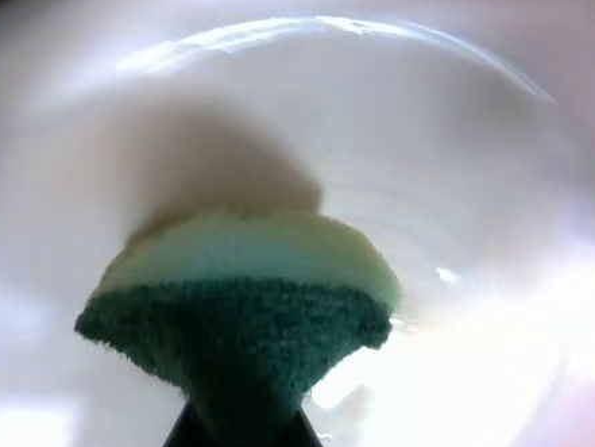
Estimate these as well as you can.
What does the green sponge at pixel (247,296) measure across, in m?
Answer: 0.039 m or so.
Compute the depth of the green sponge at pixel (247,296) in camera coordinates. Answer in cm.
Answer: Approximately 6.9 cm.
